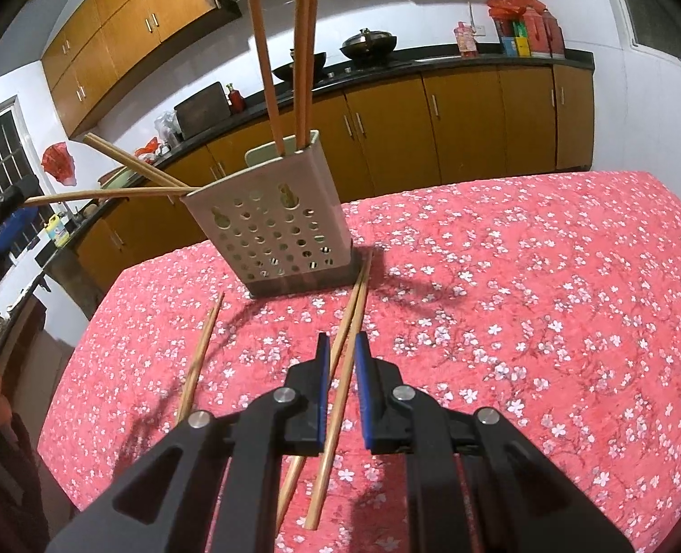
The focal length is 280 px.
- the spot at <390, 207> depth: 36.2 centimeters.
- distance camera to the spot at <124, 177>: 159.4 centimeters.
- the spot at <353, 133> distance from the spot at <182, 358>: 125.9 centimeters.
- the spot at <353, 133> camera range: 122.1 centimeters.
- the spot at <424, 237> camera distance: 30.0 centimeters.
- lens-to-spot at <403, 122> distance: 117.0 centimeters.
- the spot at <182, 358> observed depth: 27.0 centimeters.
- camera range to the spot at <308, 308>: 27.4 centimeters.
